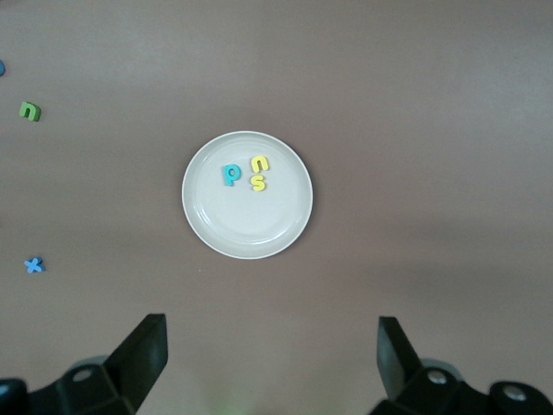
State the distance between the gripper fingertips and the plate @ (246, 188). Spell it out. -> Four hundred eleven millimetres.
